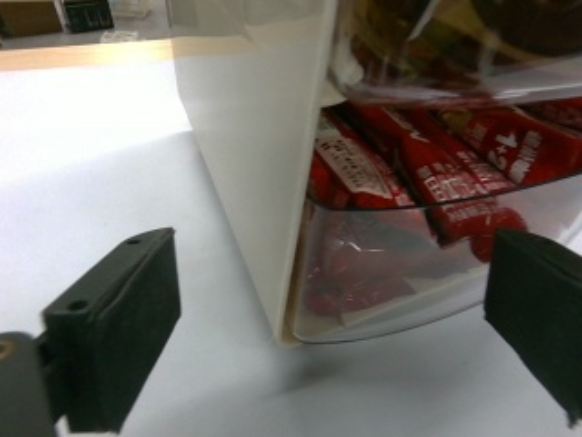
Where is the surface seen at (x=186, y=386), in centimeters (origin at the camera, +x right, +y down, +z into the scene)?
(-3.5, 5.6, 13.2)

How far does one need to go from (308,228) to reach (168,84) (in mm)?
222

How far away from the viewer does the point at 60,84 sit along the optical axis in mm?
258

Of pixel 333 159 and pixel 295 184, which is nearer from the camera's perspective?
pixel 295 184

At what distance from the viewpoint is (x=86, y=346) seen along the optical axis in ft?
0.206

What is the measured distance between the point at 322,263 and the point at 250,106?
4.1cm

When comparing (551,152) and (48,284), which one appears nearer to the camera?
(551,152)

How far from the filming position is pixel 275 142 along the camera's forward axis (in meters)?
0.085

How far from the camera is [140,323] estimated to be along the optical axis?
7.8cm

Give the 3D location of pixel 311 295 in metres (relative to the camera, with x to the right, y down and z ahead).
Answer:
(0.006, 0.021, 0.106)

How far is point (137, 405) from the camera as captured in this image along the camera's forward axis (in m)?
0.127

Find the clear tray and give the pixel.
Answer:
(388, 301)

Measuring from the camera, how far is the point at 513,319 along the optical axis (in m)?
0.084

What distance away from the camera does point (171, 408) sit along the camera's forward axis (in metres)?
0.127

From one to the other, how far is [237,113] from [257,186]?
18mm

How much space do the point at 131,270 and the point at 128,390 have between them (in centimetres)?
2.2

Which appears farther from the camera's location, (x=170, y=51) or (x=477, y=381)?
(x=170, y=51)

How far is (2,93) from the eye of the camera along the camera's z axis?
245 mm
